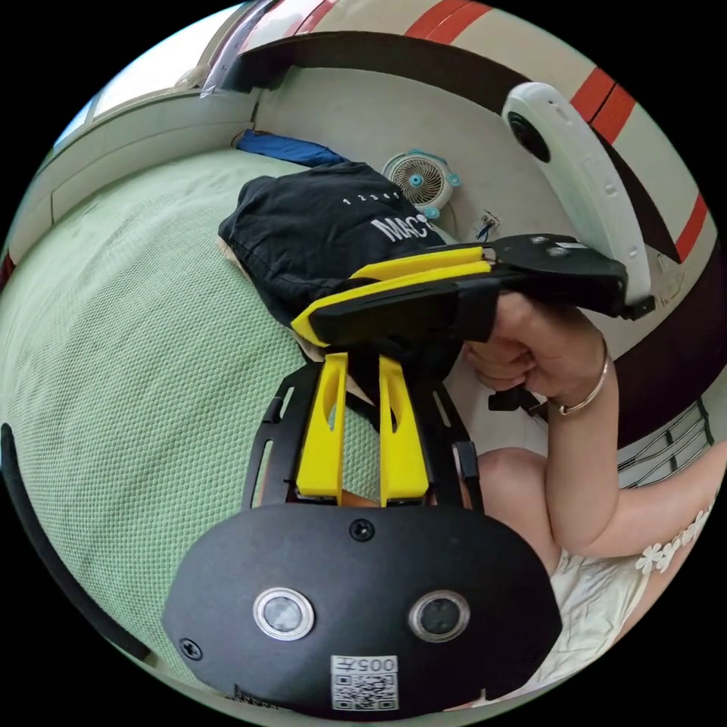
Q: Depth to the point at x=229, y=248, please. Give it in mm. Use a full sentence.
A: Measured from the camera, the point at x=229, y=248 is 324 mm away.
Q: From the point at x=307, y=520, how far is the point at x=310, y=238, in mm? Use a full sentence.
A: The straight-line distance between the point at x=307, y=520 and the point at x=310, y=238 is 340 mm.
Q: Which would the camera see as farther away: the point at x=310, y=238 or the point at x=307, y=520? Use a full sentence.
A: Comparing the point at x=310, y=238 with the point at x=307, y=520, the object at greater depth is the point at x=310, y=238.
Q: please estimate depth for the point at x=254, y=397
Give it in mm. Use a full sentence.
A: The point at x=254, y=397 lies at roughly 299 mm from the camera.
Q: In this picture, how far from the camera is the point at x=226, y=403, in mm? Use a full sentence.
A: In camera coordinates, the point at x=226, y=403 has a depth of 279 mm.
Q: please estimate depth for the point at x=365, y=469
Give it in mm. Use a full sentence.
A: The point at x=365, y=469 has a depth from the camera of 309 mm.
Q: what depth is the point at x=368, y=254 at
Give it in mm. Use a full sentence.
A: The camera depth at the point at x=368, y=254 is 285 mm.
